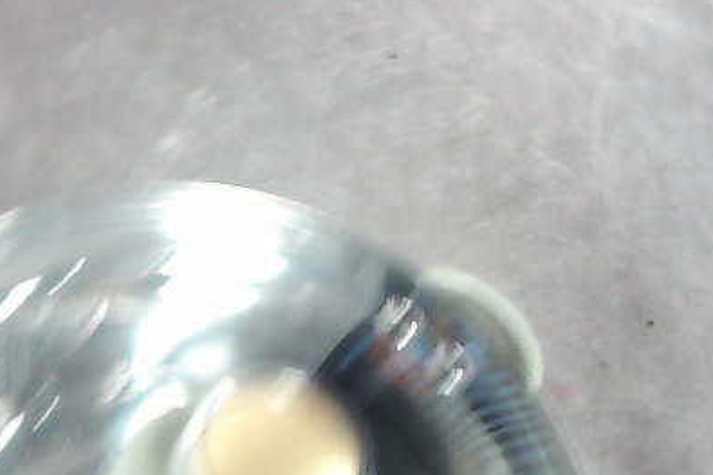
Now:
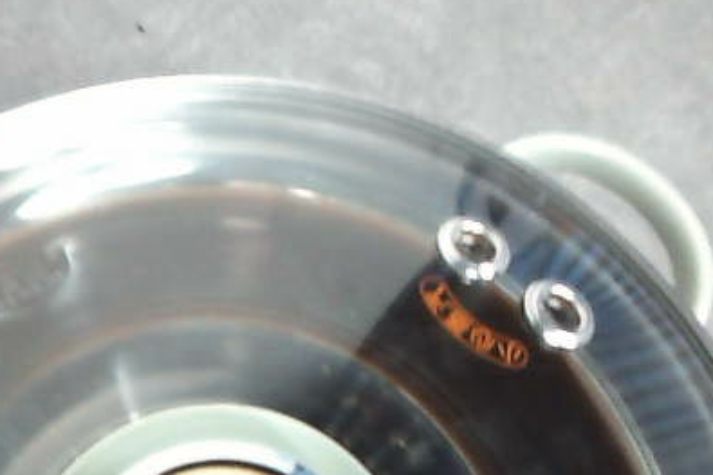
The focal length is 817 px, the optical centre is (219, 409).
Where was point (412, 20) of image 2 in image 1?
[326, 206]
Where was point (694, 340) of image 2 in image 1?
[533, 396]
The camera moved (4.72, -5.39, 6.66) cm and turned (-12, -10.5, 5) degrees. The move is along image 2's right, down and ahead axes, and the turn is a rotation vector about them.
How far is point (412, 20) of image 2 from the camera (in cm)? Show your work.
Match in image 1: (326, 206)
Lens distortion: small
With the camera's turn undone = (326, 206) rotated by (12, 10.5, -5) degrees = (471, -19)
Parallax in x = 471 − 412 = 59 px
Pixels from centre = 471 − 219 = 252 px
Depth = (focal length × move right − pixels from centre × move ahead) / parallax = (817 × 4.72 − 252 × 6.66) / 59 = (3856.24 − 1678.32) / 59 = 2177.92 / 59 = 36.9 cm
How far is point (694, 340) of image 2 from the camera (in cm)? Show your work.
Match in image 1: (533, 396)
Lens distortion: small
With the camera's turn undone = (533, 396) rotated by (12, 10.5, -5) degrees = (723, 173)
Parallax in y = 173 − 340 = -167 px
Pixels from centre = 173 − 409 = -236 px
Depth = (focal length × move down − pixels from centre × move ahead) / parallax = (817 × (-5.39) − (-236) × 6.66) / (-167) = (-4403.63 − (-1571.76)) / (-167) = -2831.87 / (-167) = 17.0 cm
